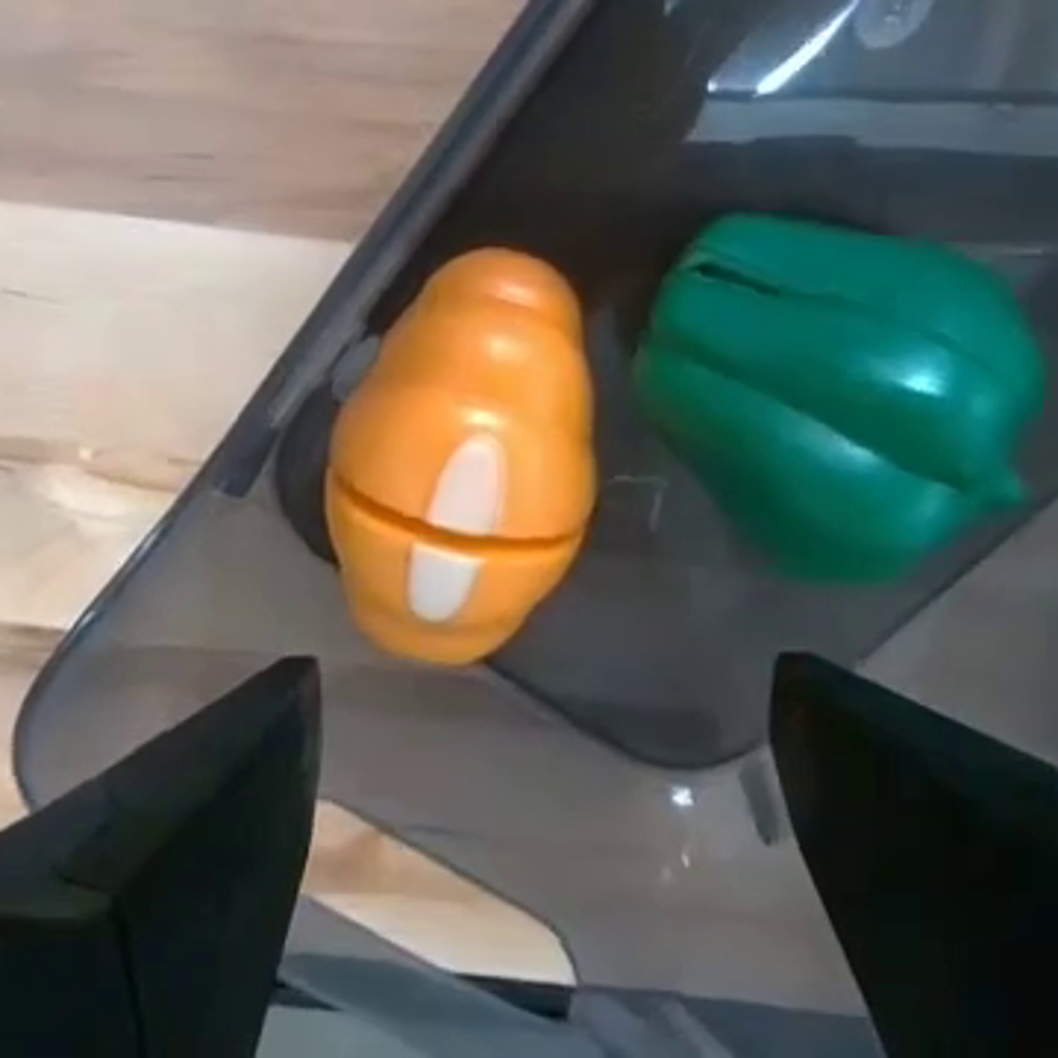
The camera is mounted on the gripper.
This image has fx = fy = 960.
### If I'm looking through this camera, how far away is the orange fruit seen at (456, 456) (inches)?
5.6 in

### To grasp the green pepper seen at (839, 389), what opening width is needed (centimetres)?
5.2 cm

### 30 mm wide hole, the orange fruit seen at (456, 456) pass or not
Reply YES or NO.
NO

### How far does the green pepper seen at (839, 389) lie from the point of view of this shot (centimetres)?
12.5 cm

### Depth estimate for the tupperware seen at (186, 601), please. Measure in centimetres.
19.9 cm

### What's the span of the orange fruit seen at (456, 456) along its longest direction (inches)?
2.6 in

